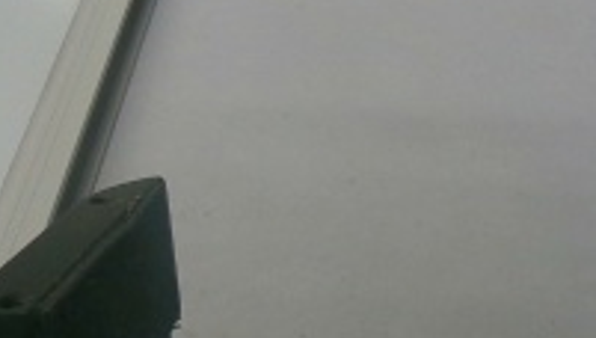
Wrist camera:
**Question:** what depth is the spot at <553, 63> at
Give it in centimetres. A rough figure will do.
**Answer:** 19 centimetres

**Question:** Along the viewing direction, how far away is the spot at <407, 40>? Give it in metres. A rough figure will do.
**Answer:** 0.20 metres

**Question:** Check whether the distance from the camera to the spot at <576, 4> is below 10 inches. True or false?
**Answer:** true

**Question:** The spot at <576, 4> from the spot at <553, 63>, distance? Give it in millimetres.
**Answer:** 28 millimetres

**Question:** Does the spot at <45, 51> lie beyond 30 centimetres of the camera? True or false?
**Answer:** false

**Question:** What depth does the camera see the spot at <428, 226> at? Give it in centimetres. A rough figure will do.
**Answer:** 16 centimetres

